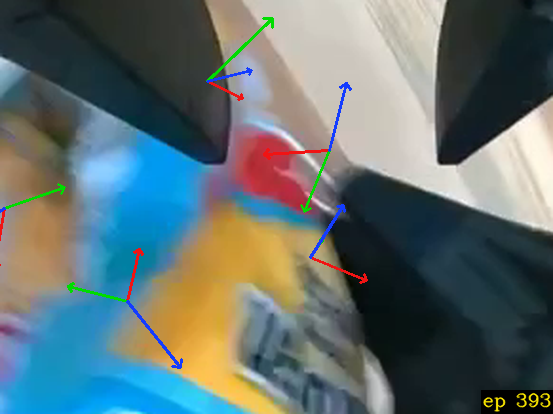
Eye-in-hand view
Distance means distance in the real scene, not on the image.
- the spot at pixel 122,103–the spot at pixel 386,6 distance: 21 centimetres
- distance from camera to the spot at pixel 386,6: 27 centimetres
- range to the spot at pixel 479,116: 8 centimetres
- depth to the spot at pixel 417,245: 16 centimetres
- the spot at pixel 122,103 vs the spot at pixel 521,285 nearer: The spot at pixel 122,103
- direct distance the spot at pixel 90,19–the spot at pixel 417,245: 11 centimetres
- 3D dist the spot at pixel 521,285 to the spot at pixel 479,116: 8 centimetres
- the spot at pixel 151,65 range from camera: 8 centimetres
